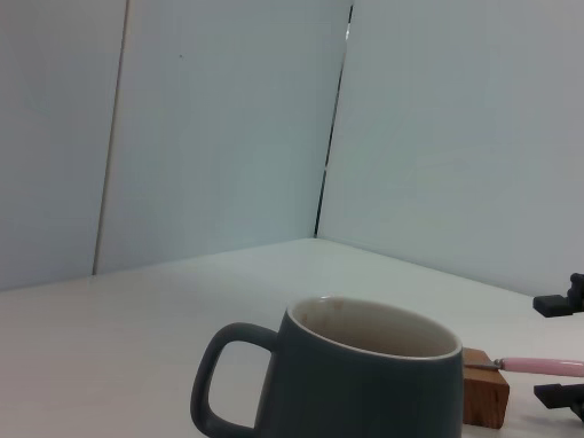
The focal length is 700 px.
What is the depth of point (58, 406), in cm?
39.4
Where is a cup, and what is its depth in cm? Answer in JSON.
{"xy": [360, 368], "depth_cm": 27.7}
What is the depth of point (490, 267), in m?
0.881
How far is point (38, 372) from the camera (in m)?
0.432
